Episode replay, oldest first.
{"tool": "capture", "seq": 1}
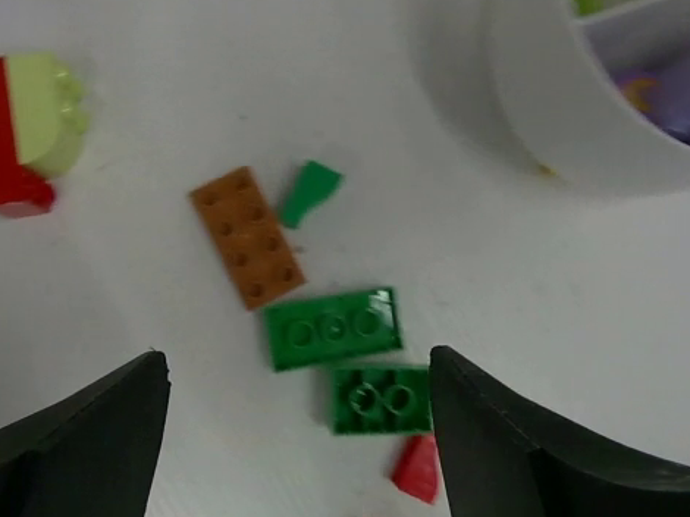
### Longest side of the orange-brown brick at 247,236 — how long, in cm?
6.4 cm

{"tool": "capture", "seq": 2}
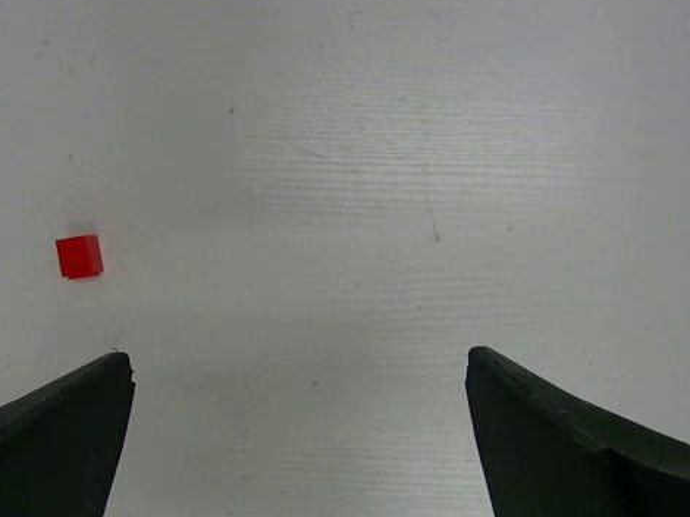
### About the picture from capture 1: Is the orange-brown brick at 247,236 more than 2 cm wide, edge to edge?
Yes

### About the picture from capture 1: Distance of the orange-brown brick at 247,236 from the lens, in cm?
27.4 cm

